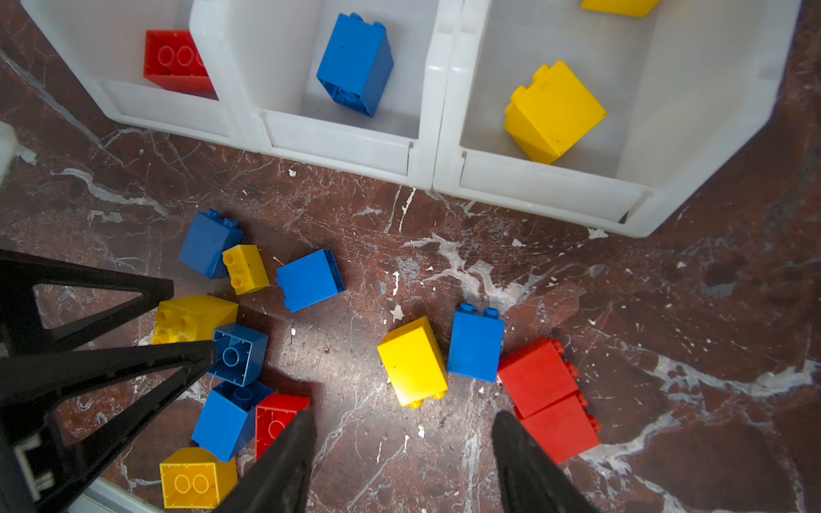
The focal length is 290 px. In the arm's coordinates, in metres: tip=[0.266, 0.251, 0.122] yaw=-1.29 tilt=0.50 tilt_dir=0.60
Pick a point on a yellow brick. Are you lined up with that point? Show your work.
Yellow brick: pixel (409, 348)
Spot straight below the gripper: (426, 347)
Error right in the image ≈ -0.011 m
Error up in the image ≈ -0.001 m
Image right, in the arm's axes = (cos(yaw), sin(yaw)) = (cos(-1.29), sin(-1.29)) = (0.277, -0.961)
Image up, in the arm's axes = (-sin(yaw), cos(yaw)) = (0.961, 0.277)
Move = error right × image right + error up × image up = -0.011 × (0.277, -0.961) + (-0.001) × (0.961, 0.277) = (-0.004, 0.010) m
Target = tip + move = (0.266, 0.251) + (-0.004, 0.010) = (0.262, 0.261) m
Distance to move = √((-0.004)² + 0.010²) = 0.011 m
Lined up (within 0.02 m)? 0.011 < 0.02, so yes
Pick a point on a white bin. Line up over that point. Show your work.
White bin: pixel (682, 72)
Spot straight below the gripper: (426, 347)
Error right in the image ≈ 0.127 m
Error up in the image ≈ 0.136 m
Image right, in the arm's axes = (cos(yaw), sin(yaw)) = (cos(-1.29), sin(-1.29)) = (0.277, -0.961)
Image up, in the arm's axes = (-sin(yaw), cos(yaw)) = (0.961, 0.277)
Move = error right × image right + error up × image up = 0.127 × (0.277, -0.961) + 0.136 × (0.961, 0.277) = (0.166, -0.084) m
Target = tip + move = (0.266, 0.251) + (0.166, -0.084) = (0.432, 0.167) m
Distance to move = √(0.166² + (-0.084)²) = 0.186 m
Lined up before the move (within 0.02 m)? 0.186 ≥ 0.02, so no
